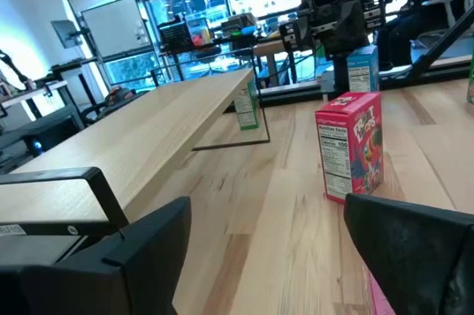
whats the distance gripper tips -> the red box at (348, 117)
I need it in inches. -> 8.6 in
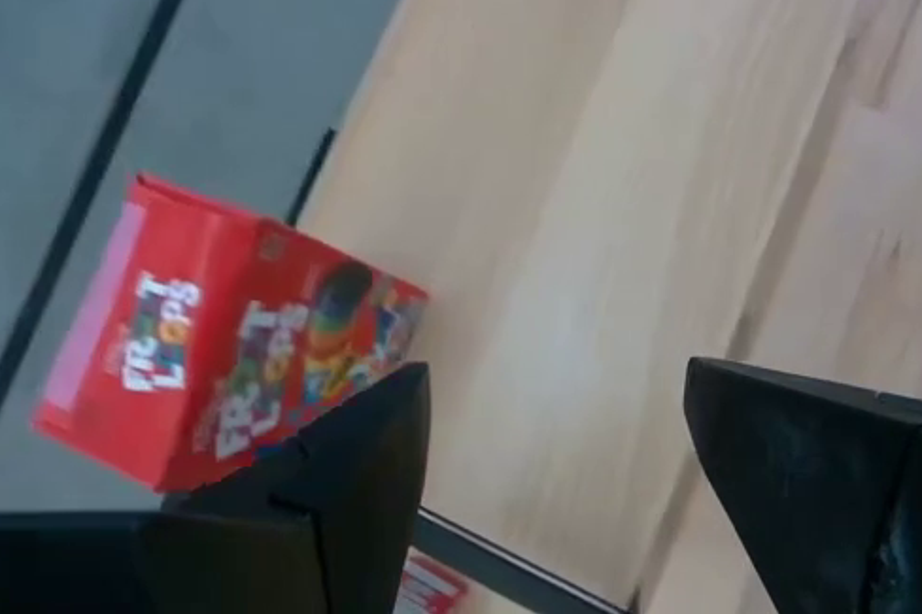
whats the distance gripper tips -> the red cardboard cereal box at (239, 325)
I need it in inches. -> 3.5 in
